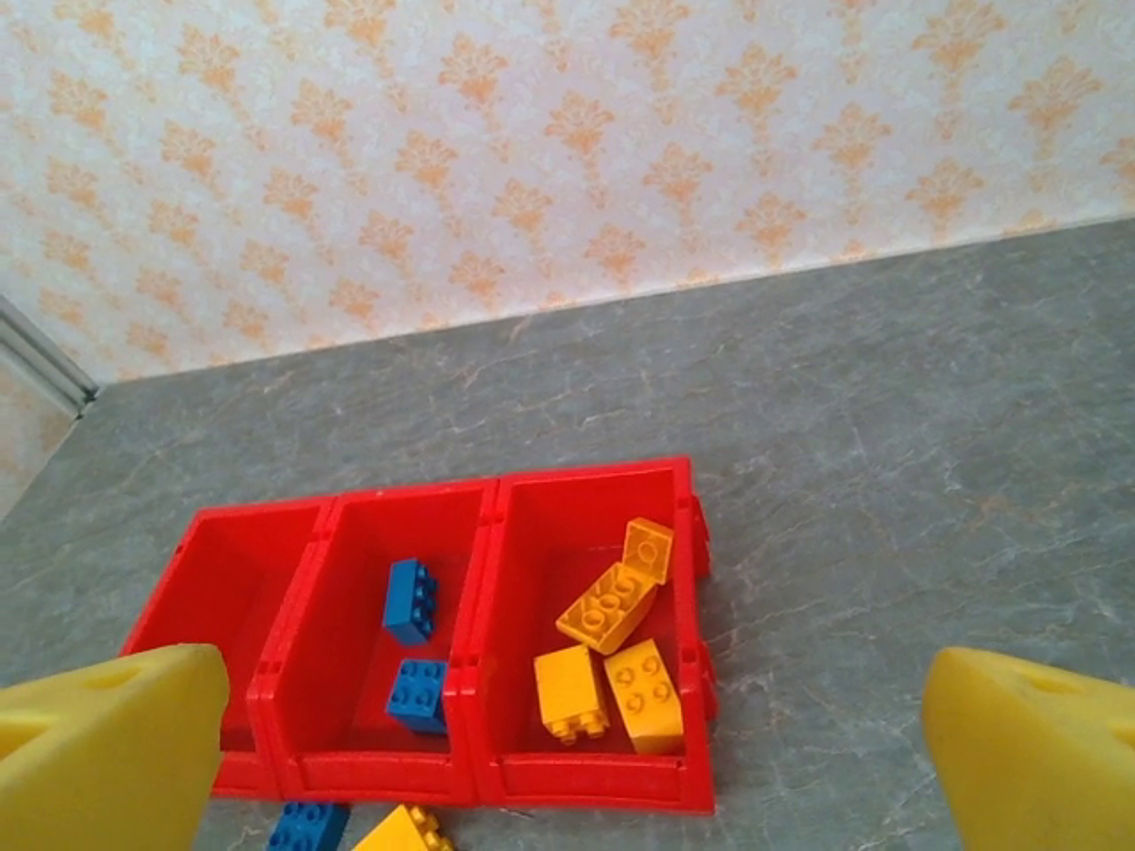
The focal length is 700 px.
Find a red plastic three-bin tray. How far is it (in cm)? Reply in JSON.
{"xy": [316, 624], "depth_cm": 42.1}
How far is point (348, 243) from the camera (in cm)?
68.4
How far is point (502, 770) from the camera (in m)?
0.352
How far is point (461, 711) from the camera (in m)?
0.350
